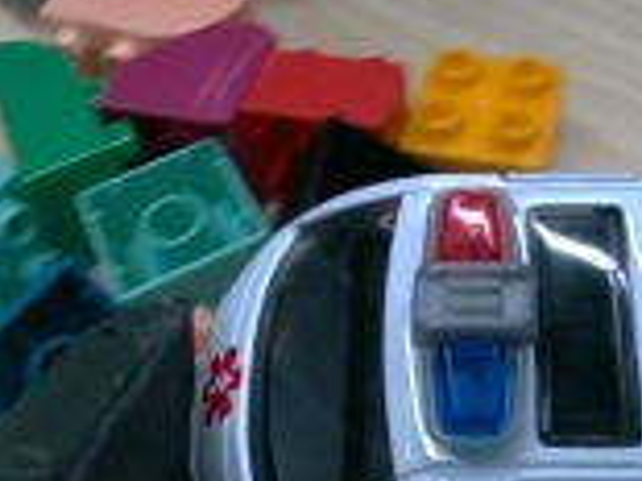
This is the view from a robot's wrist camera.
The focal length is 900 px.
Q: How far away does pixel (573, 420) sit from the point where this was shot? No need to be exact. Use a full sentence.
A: Seen from the camera, pixel (573, 420) lies at a depth of 7 centimetres.
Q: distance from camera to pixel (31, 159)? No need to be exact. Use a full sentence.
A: From the viewpoint of this photo, pixel (31, 159) is 19 centimetres away.
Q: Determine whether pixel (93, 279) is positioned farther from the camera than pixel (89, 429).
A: Yes.
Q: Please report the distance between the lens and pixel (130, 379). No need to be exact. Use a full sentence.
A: The camera sees pixel (130, 379) at a depth of 8 centimetres.
